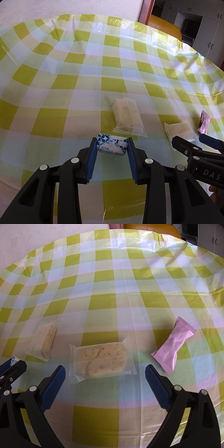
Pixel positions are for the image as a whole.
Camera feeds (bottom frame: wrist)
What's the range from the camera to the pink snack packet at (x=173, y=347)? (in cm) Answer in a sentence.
The camera sees the pink snack packet at (x=173, y=347) at a depth of 11.8 centimetres.
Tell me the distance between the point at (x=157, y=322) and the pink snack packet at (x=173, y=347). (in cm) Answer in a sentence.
In the real scene, the point at (x=157, y=322) and the pink snack packet at (x=173, y=347) are separated by 6.5 centimetres, point to point.
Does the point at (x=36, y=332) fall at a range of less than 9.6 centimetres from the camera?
No
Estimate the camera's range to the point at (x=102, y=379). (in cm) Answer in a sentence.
In this image, the depth of the point at (x=102, y=379) is roughly 12.5 centimetres.
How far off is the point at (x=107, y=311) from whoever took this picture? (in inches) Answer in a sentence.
The camera sees the point at (x=107, y=311) at a depth of 7.7 inches.
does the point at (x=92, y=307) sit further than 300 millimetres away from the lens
No
